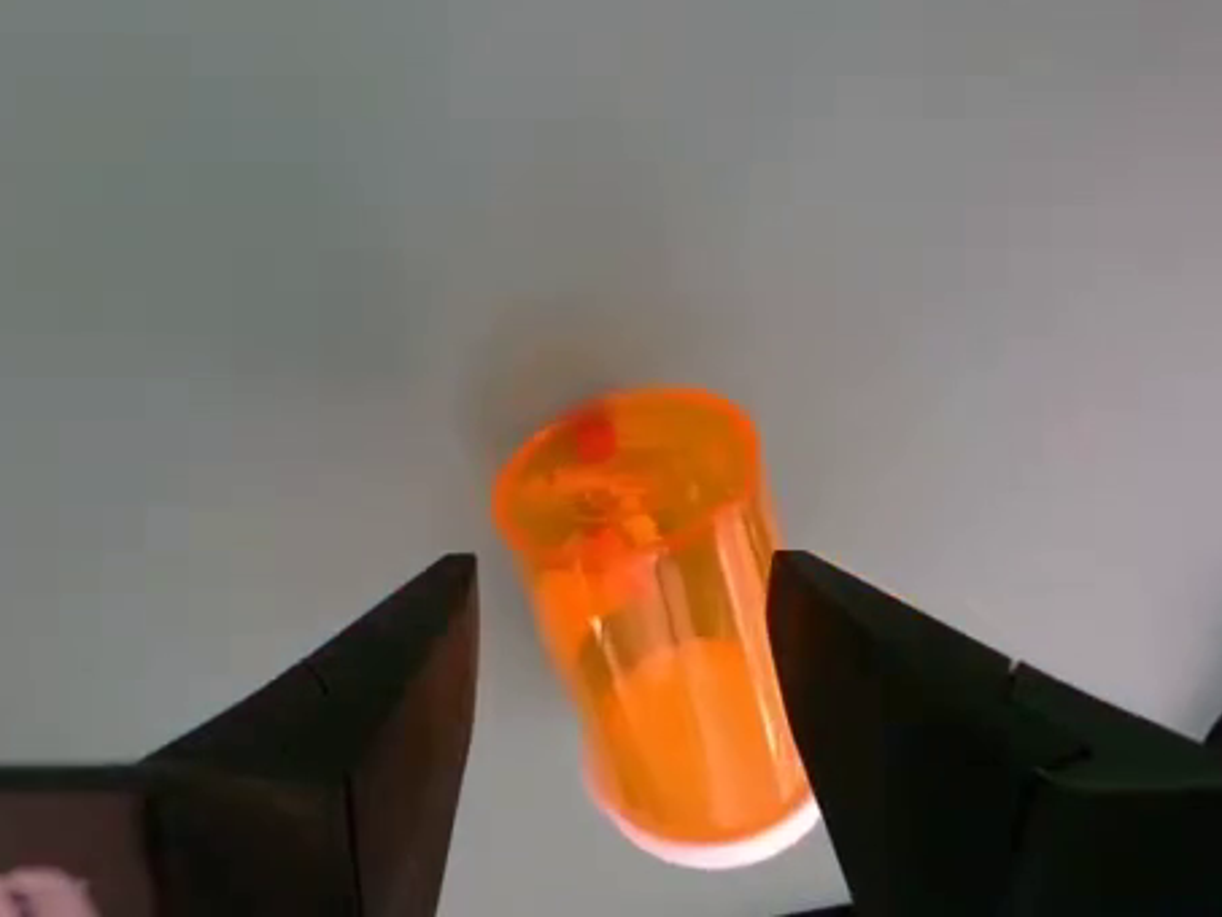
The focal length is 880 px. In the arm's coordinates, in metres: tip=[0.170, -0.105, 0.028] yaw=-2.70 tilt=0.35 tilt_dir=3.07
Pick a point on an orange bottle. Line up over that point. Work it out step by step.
Orange bottle: pixel (648, 608)
Where the gripper would land: (549, 471)
Gap right in the image ≈ 0.011 m
Gap up in the image ≈ -0.015 m
Image right, in the arm's axes = (cos(yaw), sin(yaw)) = (cos(-2.70), sin(-2.70)) = (-0.904, -0.427)
Image up, in the arm's axes = (-sin(yaw), cos(yaw)) = (0.427, -0.904)
Move = gap right × image right + gap up × image up = 0.011 × (-0.904, -0.427) + (-0.015) × (0.427, -0.904) = (-0.016, 0.009) m
New position = tip + move = (0.170, -0.105) + (-0.016, 0.009) = (0.154, -0.096) m
Length of the move = √((-0.016)² + 0.009²) = 0.018 m
Lined up already (within 0.02 m)? 0.018 < 0.02, so yes
